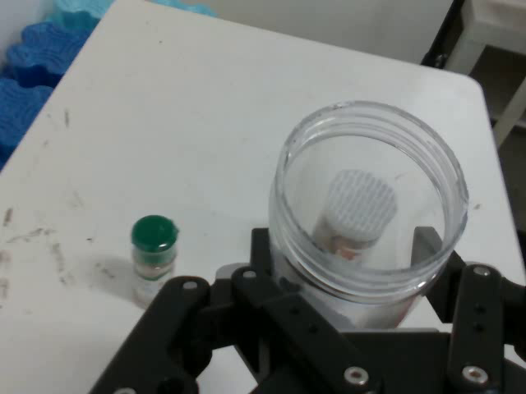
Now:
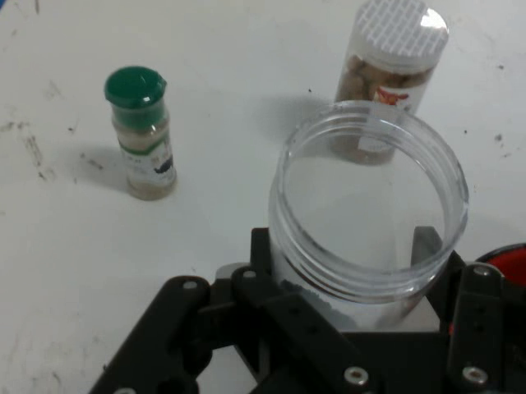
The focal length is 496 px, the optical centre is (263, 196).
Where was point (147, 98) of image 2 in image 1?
[162, 245]
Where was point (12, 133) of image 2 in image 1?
[40, 238]
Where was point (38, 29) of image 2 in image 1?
[67, 142]
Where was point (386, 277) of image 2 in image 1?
moved
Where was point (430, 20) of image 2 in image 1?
hidden
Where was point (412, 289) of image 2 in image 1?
moved
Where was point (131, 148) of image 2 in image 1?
[144, 275]
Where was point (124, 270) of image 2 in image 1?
hidden
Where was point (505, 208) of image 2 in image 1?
hidden
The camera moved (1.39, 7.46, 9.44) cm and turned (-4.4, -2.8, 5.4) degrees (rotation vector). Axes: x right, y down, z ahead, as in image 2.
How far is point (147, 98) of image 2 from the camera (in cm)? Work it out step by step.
Same point in image 1: (162, 245)
Lens distortion: small
With the camera's turn undone = (162, 245) rotated by (4.4, 2.8, -5.4) degrees = (191, 215)
Shift in y = 215 − 98 = 117 px
Pixels from centre = 215 − 196 = 19 px
Depth = (focal length × move down − pixels from centre × move ahead) / shift = (496 × 7.46 − 19 × 9.44) / 117 = (3700.16 − 179.36) / 117 = 3520.8 / 117 = 30.1 cm
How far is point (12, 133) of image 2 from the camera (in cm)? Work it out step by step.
Same point in image 1: (40, 238)
Lens distortion: small
With the camera's turn undone = (40, 238) rotated by (4.4, 2.8, -5.4) degrees = (73, 219)
Shift in y = 219 − 133 = 86 px
Pixels from centre = 219 − 196 = 23 px
Depth = (focal length × move down − pixels from centre × move ahead) / shift = (496 × 7.46 − 23 × 9.44) / 86 = (3700.16 − 217.12) / 86 = 3483.04 / 86 = 40.5 cm
